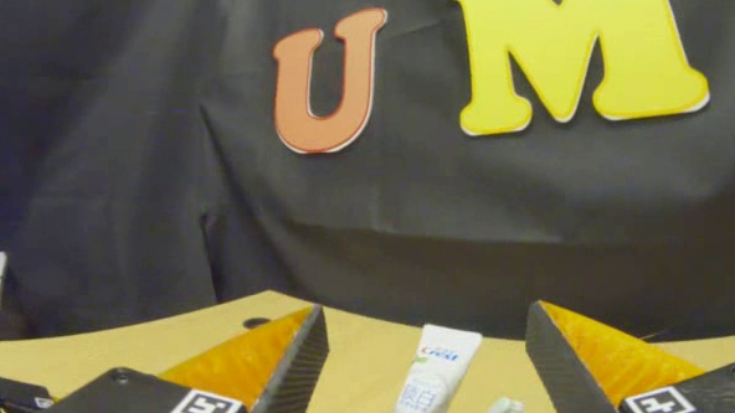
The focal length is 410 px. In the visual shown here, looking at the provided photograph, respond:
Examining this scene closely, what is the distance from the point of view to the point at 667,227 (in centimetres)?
37.6

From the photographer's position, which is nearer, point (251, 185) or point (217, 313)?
point (217, 313)

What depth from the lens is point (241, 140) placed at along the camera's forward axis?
3.148 ft

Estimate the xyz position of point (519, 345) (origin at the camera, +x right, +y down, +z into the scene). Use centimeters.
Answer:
(19.3, 22.2, 48.1)

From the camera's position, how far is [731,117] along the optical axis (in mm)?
297

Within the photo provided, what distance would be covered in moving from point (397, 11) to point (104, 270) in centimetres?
94.7

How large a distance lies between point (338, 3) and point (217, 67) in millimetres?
526

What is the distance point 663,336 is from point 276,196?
778 mm

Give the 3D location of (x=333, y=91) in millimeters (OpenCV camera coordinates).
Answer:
(-70, -250, 740)

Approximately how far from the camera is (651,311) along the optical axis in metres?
0.40

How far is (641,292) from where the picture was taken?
0.41m

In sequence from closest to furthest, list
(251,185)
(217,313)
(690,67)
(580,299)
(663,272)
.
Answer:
(690,67) < (663,272) < (580,299) < (217,313) < (251,185)

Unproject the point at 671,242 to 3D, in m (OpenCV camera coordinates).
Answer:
(0.355, 0.069, 0.375)

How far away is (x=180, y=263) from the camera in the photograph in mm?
1001

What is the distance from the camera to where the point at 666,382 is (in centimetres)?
7.4

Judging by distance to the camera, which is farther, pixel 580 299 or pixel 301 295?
pixel 301 295

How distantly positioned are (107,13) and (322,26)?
28.81 inches

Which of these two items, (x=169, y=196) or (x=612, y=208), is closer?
(x=612, y=208)

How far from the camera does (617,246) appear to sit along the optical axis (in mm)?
422

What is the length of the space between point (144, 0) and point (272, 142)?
73.0 cm

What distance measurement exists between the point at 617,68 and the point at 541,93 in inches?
4.35

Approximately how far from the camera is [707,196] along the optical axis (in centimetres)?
33.5

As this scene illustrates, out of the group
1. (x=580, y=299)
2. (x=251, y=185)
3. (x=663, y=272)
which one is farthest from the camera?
(x=251, y=185)
